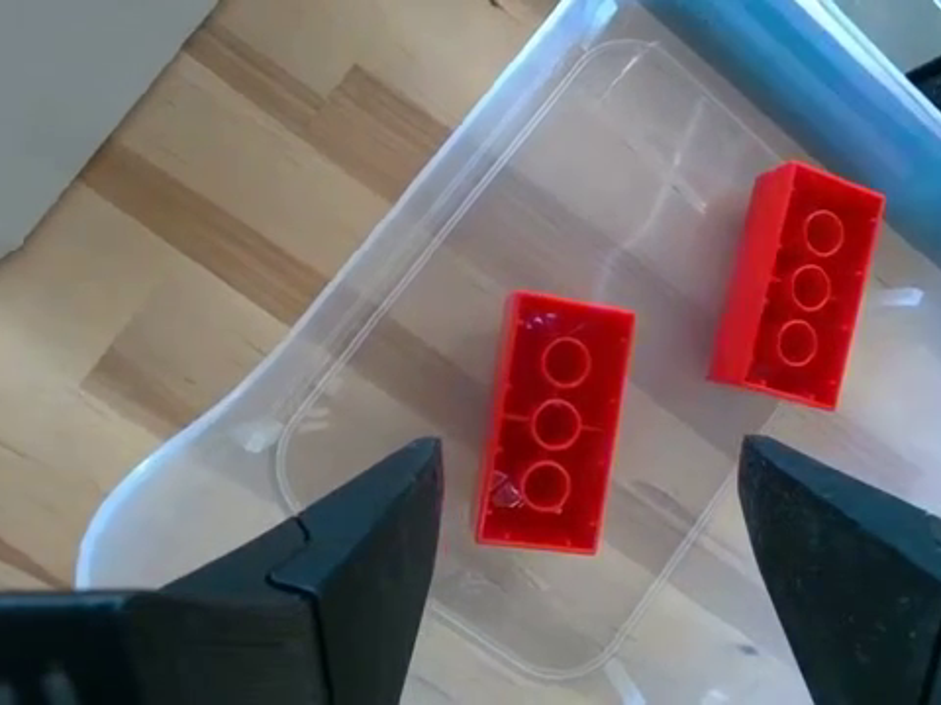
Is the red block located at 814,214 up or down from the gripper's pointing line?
Up.
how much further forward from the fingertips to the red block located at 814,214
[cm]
Roughly 8.5 cm.
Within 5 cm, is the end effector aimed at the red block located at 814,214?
No.
